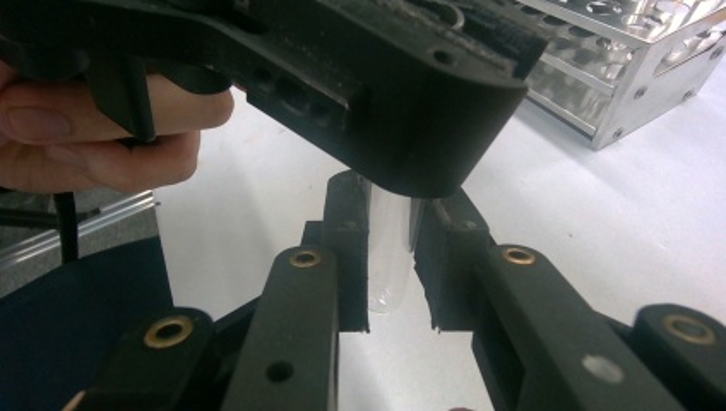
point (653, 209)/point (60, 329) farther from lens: Point (60, 329).
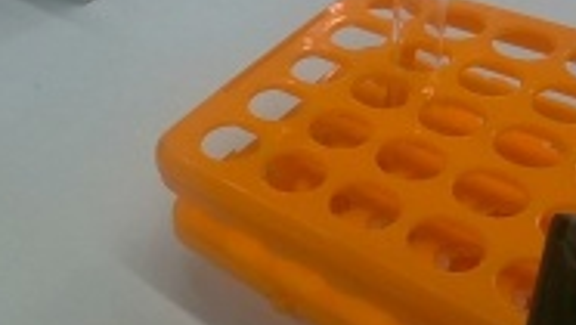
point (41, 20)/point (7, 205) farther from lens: Point (41, 20).
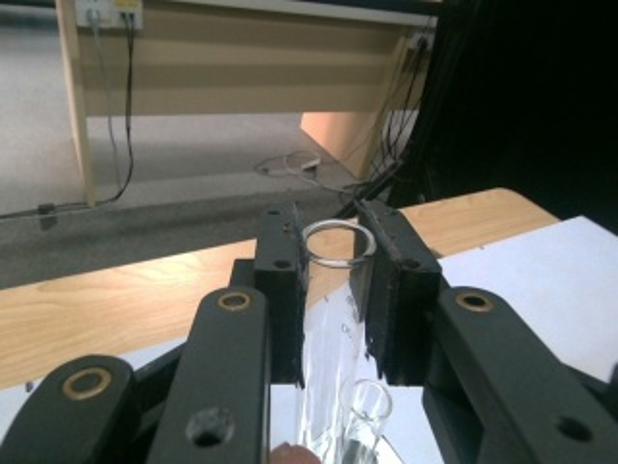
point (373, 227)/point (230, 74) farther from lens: Point (230, 74).
